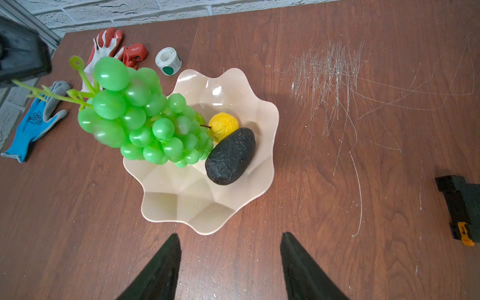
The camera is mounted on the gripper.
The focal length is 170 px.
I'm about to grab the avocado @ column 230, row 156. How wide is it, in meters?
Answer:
0.052
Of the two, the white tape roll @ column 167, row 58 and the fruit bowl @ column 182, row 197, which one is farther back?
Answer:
white tape roll
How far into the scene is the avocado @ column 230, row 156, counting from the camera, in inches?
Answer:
9.4
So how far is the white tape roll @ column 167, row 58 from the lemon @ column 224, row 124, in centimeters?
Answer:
25.0
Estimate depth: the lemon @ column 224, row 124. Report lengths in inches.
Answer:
10.5
